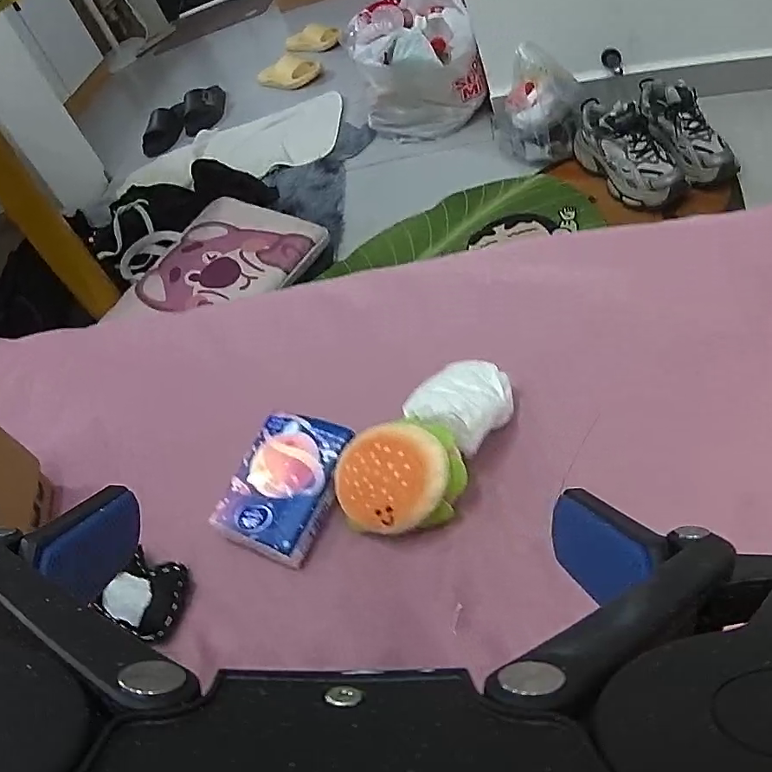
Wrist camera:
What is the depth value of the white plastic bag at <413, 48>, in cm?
114.1 centimeters
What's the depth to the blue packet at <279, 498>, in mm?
300 millimeters
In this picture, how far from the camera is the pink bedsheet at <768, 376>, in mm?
252 millimeters
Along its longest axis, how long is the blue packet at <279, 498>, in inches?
2.8 inches
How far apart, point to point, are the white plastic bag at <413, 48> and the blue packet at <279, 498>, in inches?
41.8 inches
